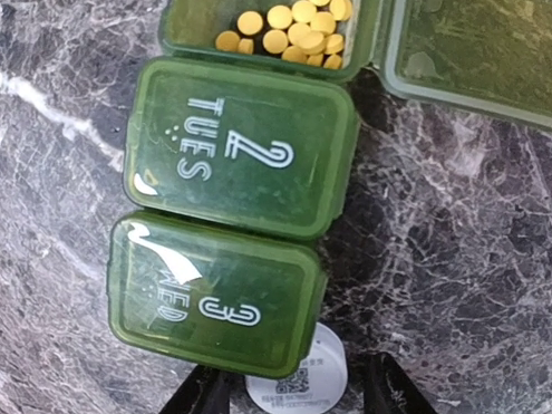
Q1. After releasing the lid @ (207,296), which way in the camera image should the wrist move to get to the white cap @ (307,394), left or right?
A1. Right

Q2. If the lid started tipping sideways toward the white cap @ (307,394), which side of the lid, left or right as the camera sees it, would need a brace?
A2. Right

